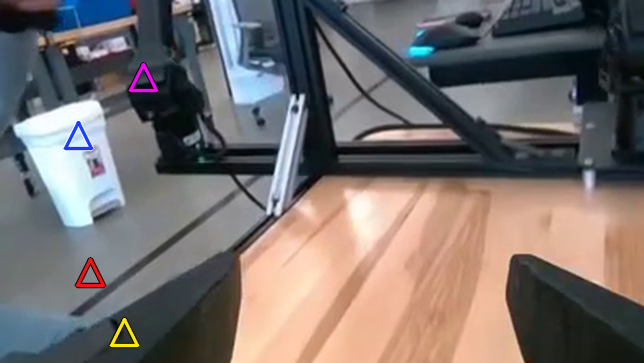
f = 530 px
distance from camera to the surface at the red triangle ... 2.39 meters
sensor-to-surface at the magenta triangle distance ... 0.74 meters
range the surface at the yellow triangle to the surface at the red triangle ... 2.57 meters
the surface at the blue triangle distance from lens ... 2.82 meters
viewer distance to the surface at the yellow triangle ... 0.07 meters
